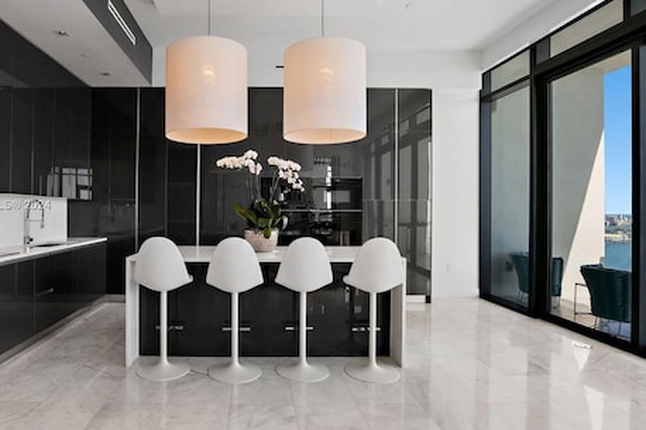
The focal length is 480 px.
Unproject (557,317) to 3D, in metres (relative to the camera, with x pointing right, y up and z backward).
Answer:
(2.30, -1.01, -4.71)

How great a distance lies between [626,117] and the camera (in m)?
3.87

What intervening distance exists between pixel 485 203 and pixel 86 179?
185 inches

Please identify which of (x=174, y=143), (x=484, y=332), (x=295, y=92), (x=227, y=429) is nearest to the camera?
(x=227, y=429)

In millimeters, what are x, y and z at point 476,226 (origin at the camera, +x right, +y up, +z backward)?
(1929, -140, -6041)

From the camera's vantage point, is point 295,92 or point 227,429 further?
point 295,92

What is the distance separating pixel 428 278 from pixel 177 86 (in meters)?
3.97

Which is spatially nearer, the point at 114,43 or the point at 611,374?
the point at 611,374

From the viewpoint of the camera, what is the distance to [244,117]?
3168 millimetres

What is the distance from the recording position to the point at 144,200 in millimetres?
5628

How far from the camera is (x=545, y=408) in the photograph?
2727 mm

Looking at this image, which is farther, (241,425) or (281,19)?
(281,19)

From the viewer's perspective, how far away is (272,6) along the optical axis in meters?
4.07

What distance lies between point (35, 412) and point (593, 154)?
4.60 m

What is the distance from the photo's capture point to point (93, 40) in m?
3.90

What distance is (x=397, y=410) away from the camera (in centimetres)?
269

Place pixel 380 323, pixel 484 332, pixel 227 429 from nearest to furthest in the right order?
pixel 227 429 → pixel 380 323 → pixel 484 332

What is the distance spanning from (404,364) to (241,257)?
4.58 ft

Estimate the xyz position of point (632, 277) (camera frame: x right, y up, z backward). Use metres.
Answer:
(2.39, -0.48, -3.71)

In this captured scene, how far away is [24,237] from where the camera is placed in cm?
434

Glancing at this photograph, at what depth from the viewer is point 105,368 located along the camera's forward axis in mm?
3329

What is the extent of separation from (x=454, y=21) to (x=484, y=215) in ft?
7.75

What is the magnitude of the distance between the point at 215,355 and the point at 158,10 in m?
2.97
